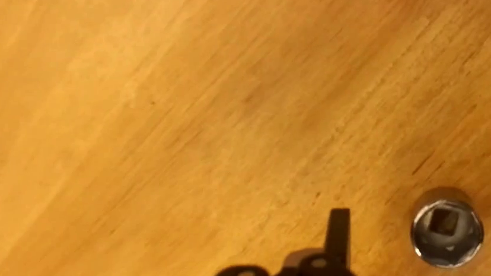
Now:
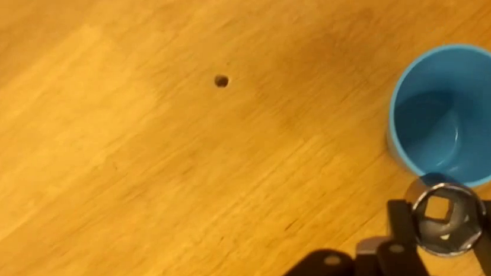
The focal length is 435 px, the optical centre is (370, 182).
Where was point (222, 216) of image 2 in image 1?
[313, 162]
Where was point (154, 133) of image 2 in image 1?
[195, 42]
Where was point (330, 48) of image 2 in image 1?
out of view
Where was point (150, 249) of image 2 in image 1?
[220, 218]
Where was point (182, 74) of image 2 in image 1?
out of view
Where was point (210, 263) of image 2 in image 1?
[306, 232]
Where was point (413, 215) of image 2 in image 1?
on the gripper
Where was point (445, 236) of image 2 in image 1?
moved
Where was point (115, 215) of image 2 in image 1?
[166, 173]
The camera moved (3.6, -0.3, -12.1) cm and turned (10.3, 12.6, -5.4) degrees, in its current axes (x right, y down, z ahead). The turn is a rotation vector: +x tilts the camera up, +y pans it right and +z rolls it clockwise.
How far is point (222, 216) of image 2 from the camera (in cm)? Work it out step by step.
In image 1: (313, 162)
Lens distortion: small
Corrected for the turn = (313, 162) rotated by (-10.3, -12.6, 5.4) degrees = (209, 231)
Shift in y = 231 - 216 = 15 px
Pixels from centre = 231 - 182 = 49 px
Depth = (focal length * move down - pixels from centre * move ahead) / shift = (435 * (-0.3) - 49 * (-12.1)) / 15 = (-130.5 - (-592.9)) / 15 = 462.4 / 15 = 30.8 cm
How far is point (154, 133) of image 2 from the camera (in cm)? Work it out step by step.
In image 1: (195, 42)
Lens distortion: small
Corrected for the turn = (195, 42) rotated by (-10.3, -12.6, 5.4) degrees = (95, 92)
Shift in x = 95 - 154 = -59 px
Pixels from centre = 95 - 370 = -275 px
Depth = (focal length * move right - pixels from centre * move ahead) / shift = (435 * 3.6 - (-275) * (-12.1)) / (-59) = (1566 - 3327.5) / (-59) = -1761.5 / (-59) = 29.9 cm
